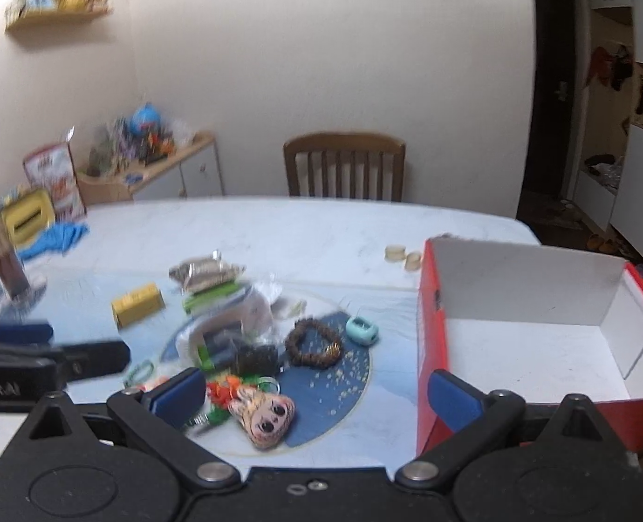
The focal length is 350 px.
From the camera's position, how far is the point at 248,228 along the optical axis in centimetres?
65.2

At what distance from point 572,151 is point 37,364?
11.191ft

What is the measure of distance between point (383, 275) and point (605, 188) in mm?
2627

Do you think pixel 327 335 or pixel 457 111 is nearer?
pixel 327 335

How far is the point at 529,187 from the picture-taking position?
2.672 metres

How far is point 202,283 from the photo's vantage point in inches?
17.84

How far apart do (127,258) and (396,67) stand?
1.102 meters

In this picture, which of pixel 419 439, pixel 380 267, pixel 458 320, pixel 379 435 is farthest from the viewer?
pixel 380 267

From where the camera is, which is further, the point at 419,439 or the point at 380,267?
the point at 380,267

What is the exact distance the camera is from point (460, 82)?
111.0cm

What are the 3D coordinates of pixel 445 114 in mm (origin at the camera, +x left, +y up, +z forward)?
(-471, 569, 1190)

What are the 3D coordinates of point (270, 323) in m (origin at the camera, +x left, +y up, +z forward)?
(0.059, -0.072, 0.393)

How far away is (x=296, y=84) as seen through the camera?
1.218 meters

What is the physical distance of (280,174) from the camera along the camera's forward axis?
1.430 meters

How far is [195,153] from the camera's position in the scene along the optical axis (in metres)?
1.238

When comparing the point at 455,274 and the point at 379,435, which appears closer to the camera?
the point at 379,435

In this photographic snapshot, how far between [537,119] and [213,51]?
259.4 cm

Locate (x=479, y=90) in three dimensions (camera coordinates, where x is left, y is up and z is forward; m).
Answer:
(-0.594, 0.662, 1.107)

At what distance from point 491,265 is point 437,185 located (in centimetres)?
107.3

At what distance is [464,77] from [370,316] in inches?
44.24

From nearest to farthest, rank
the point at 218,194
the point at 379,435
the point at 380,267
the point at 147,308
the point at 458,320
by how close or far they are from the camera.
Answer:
the point at 379,435 < the point at 458,320 < the point at 147,308 < the point at 380,267 < the point at 218,194

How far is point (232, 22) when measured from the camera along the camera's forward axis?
1099 millimetres

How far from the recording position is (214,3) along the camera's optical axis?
1056 millimetres
